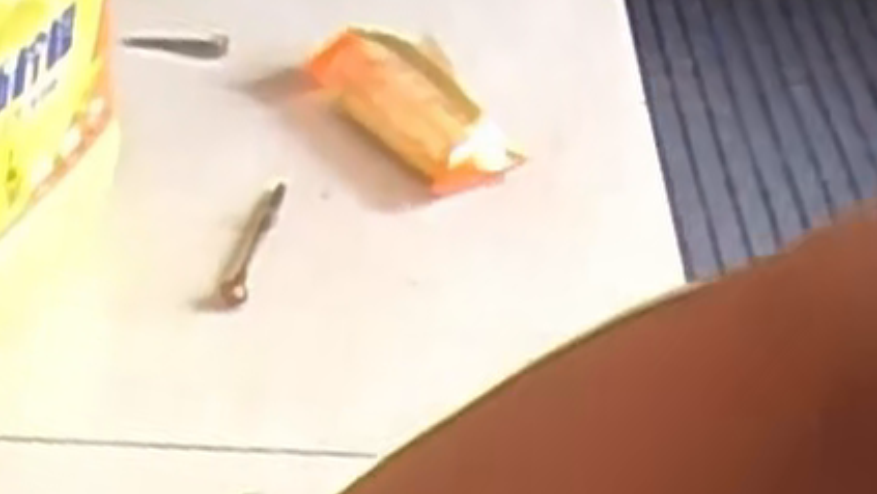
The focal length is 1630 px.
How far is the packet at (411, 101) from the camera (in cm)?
71.0
